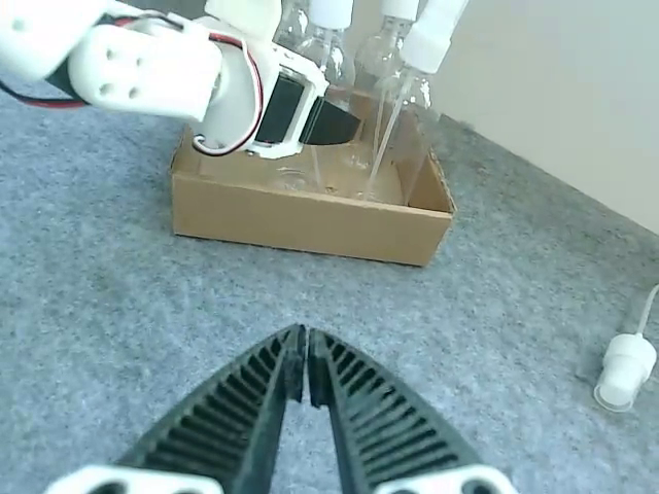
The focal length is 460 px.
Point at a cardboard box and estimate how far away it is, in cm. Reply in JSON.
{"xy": [228, 200], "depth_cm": 23.9}
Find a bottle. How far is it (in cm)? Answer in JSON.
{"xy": [404, 118], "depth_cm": 25.2}
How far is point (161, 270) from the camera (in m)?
0.237
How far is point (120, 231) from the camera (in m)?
0.250
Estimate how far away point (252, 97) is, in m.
0.190
